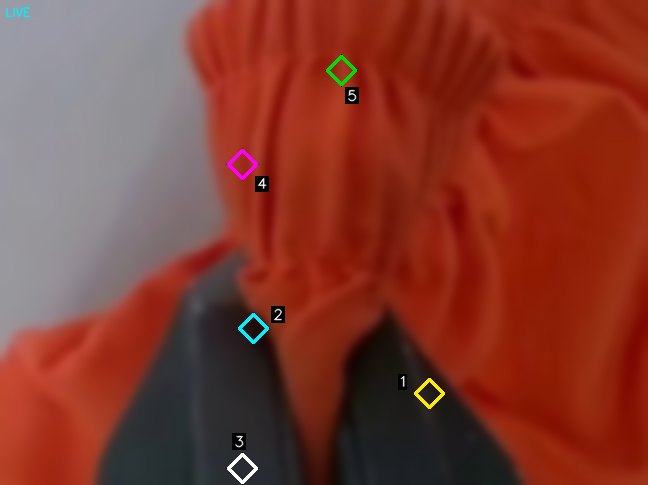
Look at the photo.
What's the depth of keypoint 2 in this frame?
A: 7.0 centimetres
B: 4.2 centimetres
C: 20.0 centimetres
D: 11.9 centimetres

A

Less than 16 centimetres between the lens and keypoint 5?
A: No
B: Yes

B

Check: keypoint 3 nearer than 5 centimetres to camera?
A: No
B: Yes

A

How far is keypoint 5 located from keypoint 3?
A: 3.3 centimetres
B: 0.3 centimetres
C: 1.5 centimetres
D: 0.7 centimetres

A

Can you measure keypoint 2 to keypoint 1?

1.5 centimetres

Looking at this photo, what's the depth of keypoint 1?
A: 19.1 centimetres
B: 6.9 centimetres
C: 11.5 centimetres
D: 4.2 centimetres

B

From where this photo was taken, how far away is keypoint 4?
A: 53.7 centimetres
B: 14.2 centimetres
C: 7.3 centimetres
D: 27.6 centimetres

C

